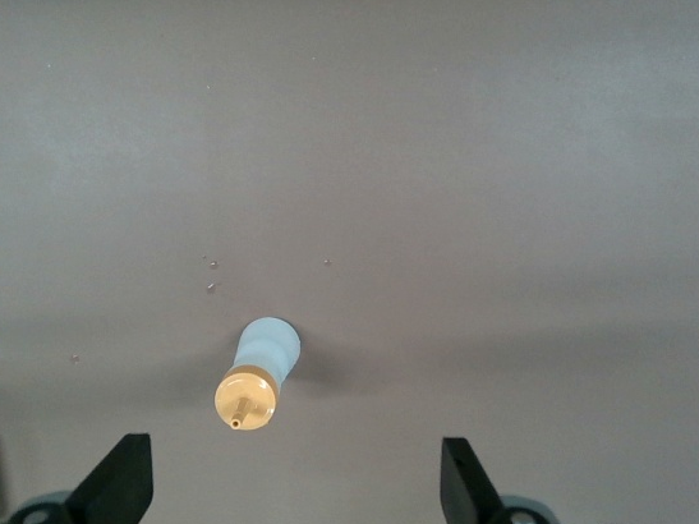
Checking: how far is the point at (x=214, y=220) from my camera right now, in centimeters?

55.6 centimeters

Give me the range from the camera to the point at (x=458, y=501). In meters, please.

0.129 meters

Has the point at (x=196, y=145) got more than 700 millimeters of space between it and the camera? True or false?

False

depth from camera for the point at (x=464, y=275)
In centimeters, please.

56.9 centimeters

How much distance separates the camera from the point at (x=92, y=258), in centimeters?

56.1 centimeters

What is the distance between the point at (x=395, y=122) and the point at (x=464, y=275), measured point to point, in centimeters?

18.8 centimeters

